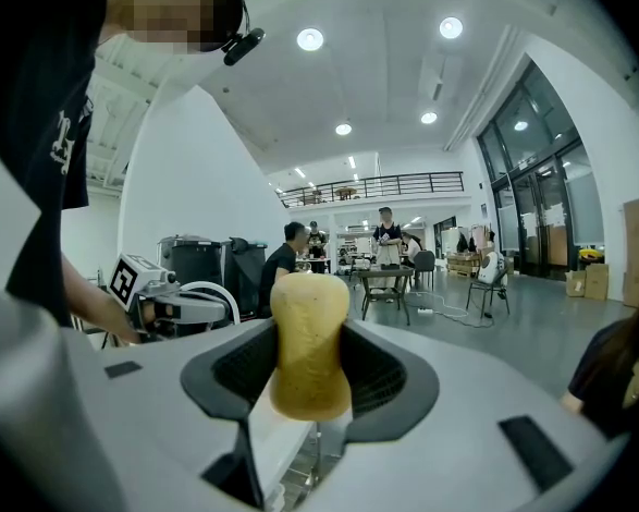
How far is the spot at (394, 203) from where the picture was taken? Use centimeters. 538.5 centimeters.
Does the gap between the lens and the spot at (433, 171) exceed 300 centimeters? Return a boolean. True
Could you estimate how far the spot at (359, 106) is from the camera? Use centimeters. 421.4 centimeters.
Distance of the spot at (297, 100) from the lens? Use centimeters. 405.3 centimeters.
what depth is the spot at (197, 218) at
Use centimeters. 173.1 centimeters.
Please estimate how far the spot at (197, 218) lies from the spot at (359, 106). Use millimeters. 5980 millimeters.
